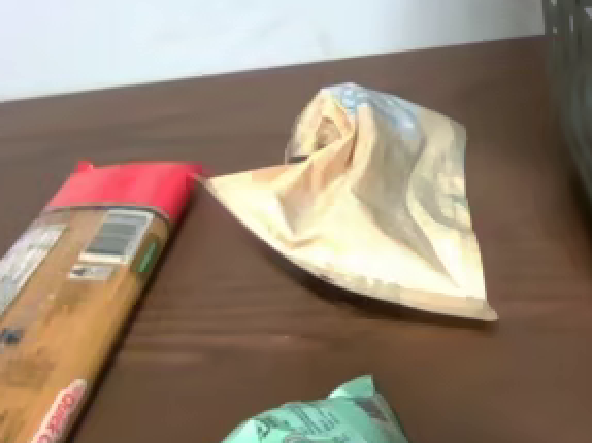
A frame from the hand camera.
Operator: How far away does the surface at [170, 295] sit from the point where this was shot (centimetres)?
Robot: It's 39.3 centimetres away.
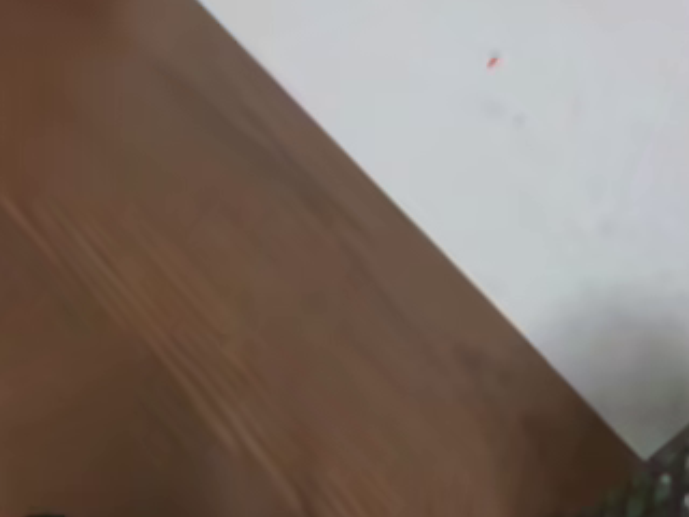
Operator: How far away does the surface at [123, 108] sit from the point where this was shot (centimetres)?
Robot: It's 56.9 centimetres away.
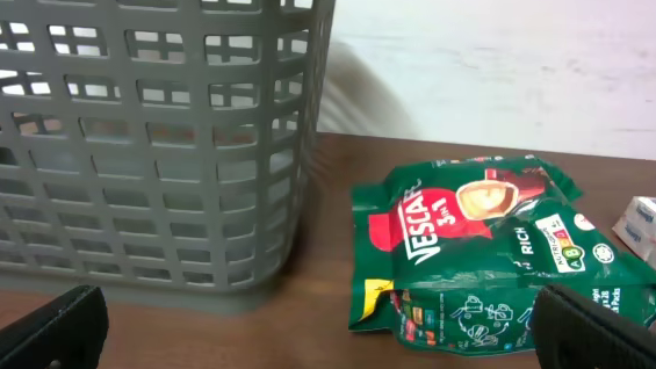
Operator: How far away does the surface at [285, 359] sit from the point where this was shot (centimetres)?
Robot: It's 27.1 centimetres away.
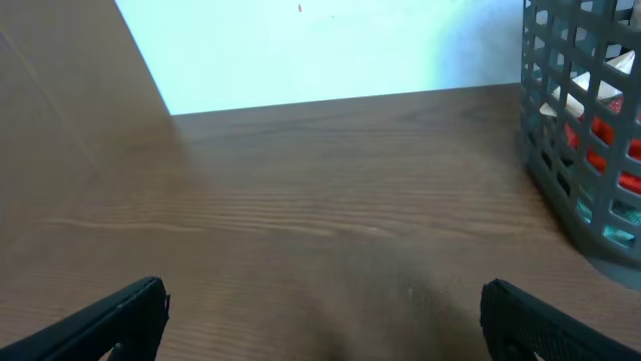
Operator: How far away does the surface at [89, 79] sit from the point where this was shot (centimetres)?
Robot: It's 55.3 centimetres away.
